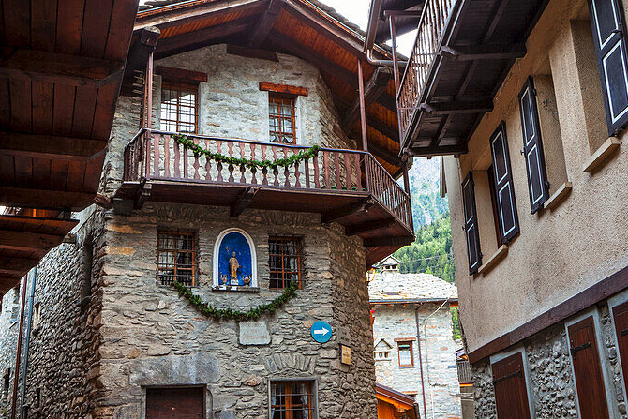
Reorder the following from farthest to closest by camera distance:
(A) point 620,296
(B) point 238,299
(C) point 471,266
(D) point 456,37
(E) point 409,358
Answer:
(E) point 409,358
(B) point 238,299
(C) point 471,266
(D) point 456,37
(A) point 620,296

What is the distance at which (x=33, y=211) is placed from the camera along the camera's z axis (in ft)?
27.4

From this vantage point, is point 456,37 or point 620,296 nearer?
point 620,296

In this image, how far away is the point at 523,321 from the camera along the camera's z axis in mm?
8074

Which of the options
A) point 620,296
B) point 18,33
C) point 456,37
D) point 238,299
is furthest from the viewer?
point 238,299

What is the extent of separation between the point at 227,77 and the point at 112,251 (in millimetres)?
4201

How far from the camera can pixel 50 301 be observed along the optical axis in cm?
1477

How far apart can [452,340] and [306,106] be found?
14717 mm

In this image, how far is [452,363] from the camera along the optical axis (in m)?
25.6

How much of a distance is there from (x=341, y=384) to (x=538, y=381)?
17.5 feet

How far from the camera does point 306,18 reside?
1393 cm

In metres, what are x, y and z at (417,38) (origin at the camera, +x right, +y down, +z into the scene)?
(1.31, -2.15, 9.13)

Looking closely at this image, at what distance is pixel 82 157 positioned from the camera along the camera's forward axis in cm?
620

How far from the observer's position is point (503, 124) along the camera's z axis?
28.0 feet

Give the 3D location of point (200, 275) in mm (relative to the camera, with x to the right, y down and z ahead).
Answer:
(-1948, 1129, 12345)

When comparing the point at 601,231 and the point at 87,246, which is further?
the point at 87,246

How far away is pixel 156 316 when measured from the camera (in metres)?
11.8

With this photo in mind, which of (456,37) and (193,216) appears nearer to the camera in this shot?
(456,37)

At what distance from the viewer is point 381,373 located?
25.7 m

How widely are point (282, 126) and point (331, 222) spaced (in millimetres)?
2271

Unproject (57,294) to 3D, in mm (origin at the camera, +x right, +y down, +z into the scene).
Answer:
(-5059, 1691, 14287)

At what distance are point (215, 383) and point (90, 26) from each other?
26.8 ft

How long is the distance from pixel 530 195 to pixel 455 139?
7.60 feet
